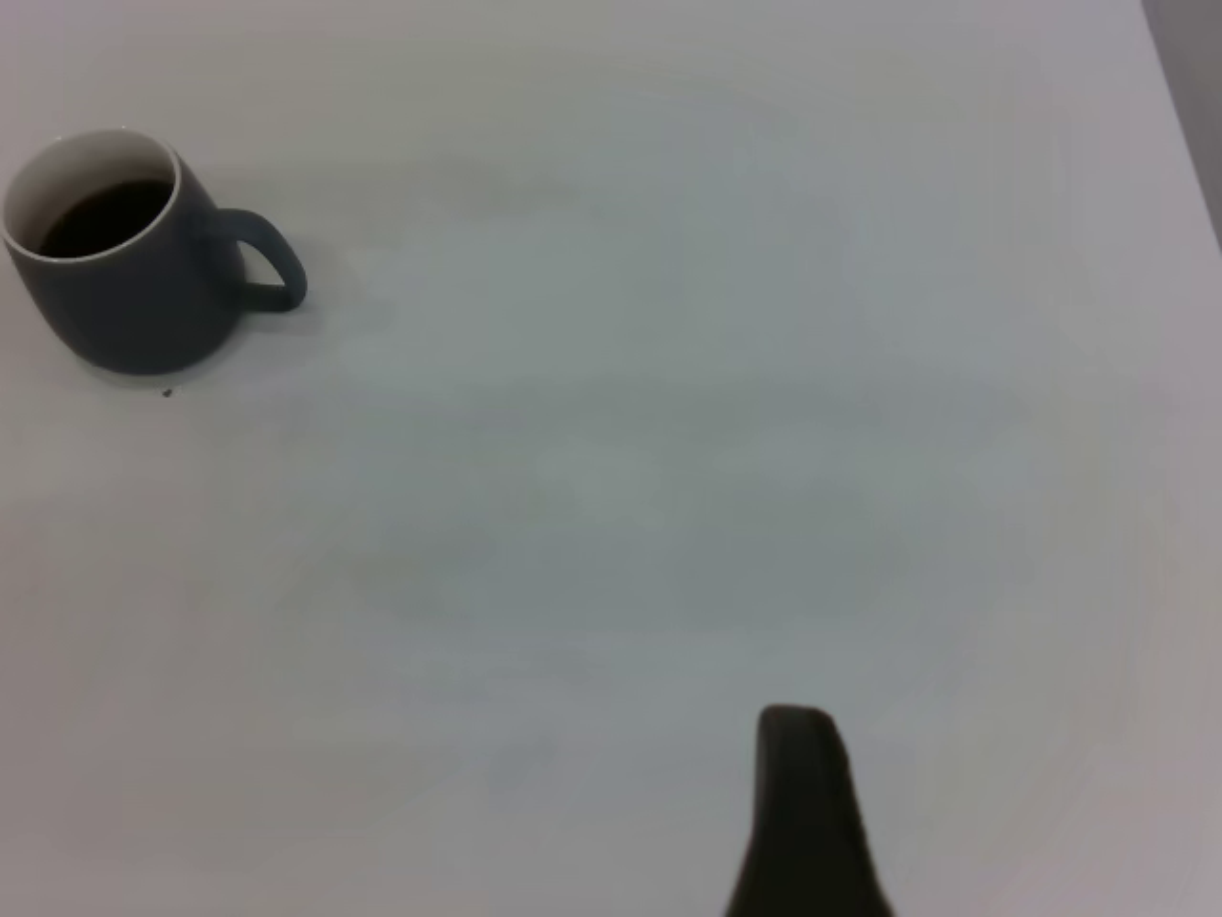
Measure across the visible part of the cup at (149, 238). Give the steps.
Real span: about 8.9 cm
Endpoints: (35, 303), (213, 203)
Span in the image = sqrt((213 - 35)^2 + (303 - 203)^2) = 204 px
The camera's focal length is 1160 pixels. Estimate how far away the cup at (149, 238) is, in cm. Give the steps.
Distance = focal length * real span / span in the image = 1160 * 8.9 / 204 = 50.6 cm
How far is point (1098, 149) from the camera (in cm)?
62.8
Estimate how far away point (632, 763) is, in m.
0.467
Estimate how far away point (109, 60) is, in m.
0.675
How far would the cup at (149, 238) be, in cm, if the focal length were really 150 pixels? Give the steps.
Distance = focal length * real span / span in the image = 150 * 8.9 / 204 = 6.5 cm
